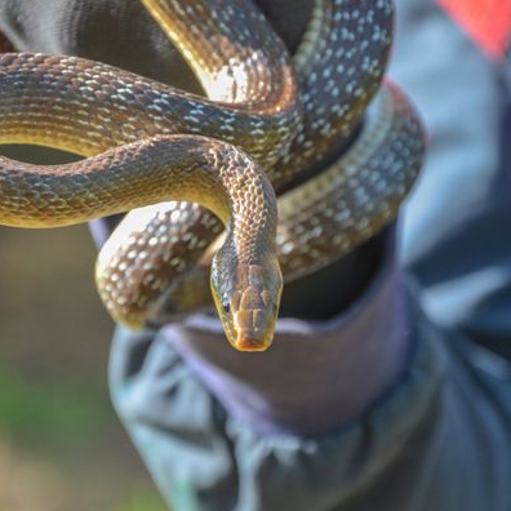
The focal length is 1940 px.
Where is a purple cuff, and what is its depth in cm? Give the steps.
Pixel: (307, 361)
Endpoints: (207, 385), (405, 338)
Span in pixels = √((405 − 207)² + (385 − 338)²) = 204 px
Physical span ≈ 8.8 cm
Distance = focal length × physical span / span in pixels = 1940 × 8.8 / 204 = 83.7 cm
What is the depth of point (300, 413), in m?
0.84
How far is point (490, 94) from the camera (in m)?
0.96
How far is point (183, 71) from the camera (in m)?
0.80
